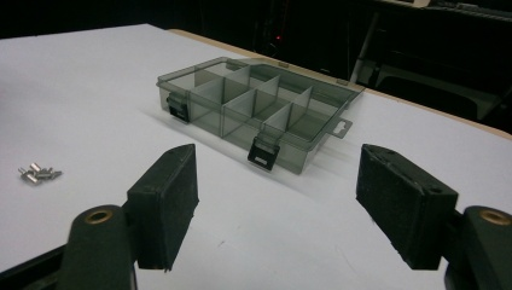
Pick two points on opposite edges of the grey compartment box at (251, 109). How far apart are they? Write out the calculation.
Physical size ≈ 21.1 cm
Edge pixels: (158, 82), (342, 136)
Size in pixels = sqrt((342 - 158)^2 + (136 - 82)^2) = 192 px
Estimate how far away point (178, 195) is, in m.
0.078
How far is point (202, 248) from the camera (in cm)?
18.3
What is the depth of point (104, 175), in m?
0.225
